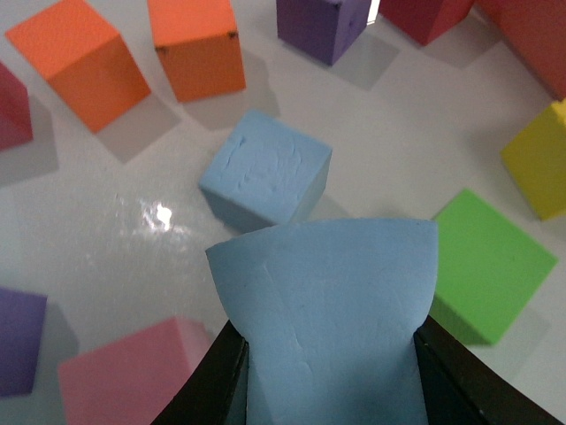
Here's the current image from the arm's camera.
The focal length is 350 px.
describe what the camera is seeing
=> A dark gripper holds a light blue piece with a curved top edge above a pale surface scattered with colorful blocks.
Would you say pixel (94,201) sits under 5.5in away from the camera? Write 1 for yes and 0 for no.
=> 0
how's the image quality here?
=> A bit soft and dim, with some glare
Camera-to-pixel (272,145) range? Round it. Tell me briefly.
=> Its depth is about 8in.
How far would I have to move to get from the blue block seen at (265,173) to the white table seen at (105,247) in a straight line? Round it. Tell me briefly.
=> It's about 5in.
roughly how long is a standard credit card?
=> About 8.6 cm
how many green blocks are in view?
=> There is one green block.
